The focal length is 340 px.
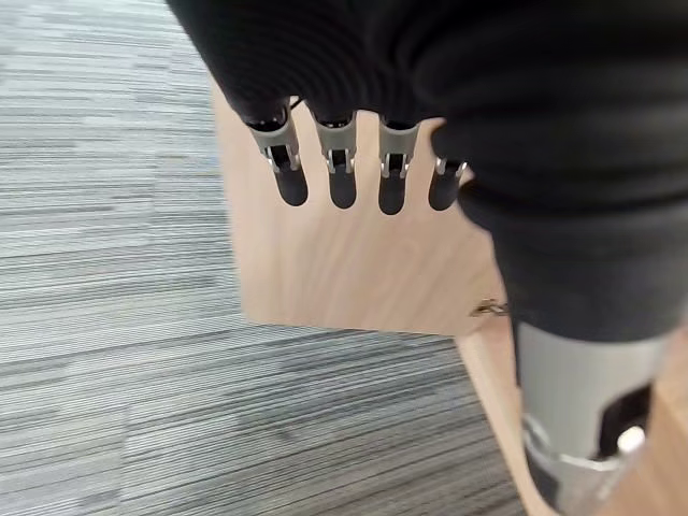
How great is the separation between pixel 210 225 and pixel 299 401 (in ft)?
1.172

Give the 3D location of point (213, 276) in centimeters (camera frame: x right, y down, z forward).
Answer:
(-22.7, -0.1, 55.2)

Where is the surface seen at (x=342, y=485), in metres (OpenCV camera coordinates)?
(-0.011, 0.258, 0.420)

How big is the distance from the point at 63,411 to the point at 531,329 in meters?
0.539

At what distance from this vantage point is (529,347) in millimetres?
73

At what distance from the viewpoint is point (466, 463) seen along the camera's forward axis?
46.1cm

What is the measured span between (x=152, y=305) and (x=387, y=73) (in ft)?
1.772

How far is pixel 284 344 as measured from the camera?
50.7 cm

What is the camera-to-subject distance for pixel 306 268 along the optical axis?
38.8 cm

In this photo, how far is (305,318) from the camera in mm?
487

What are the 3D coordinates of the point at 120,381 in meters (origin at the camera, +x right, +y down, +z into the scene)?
(-0.301, 0.135, 0.441)

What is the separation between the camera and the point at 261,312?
0.464 metres

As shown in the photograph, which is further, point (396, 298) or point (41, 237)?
point (41, 237)

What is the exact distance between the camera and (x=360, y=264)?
38.8 cm

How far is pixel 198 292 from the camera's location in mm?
531

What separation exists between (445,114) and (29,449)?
21.81 inches

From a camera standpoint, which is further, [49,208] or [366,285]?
[49,208]

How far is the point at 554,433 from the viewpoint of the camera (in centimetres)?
7.8

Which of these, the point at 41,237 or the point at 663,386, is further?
the point at 41,237

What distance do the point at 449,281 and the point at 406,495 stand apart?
0.276m

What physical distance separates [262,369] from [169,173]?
0.451 metres
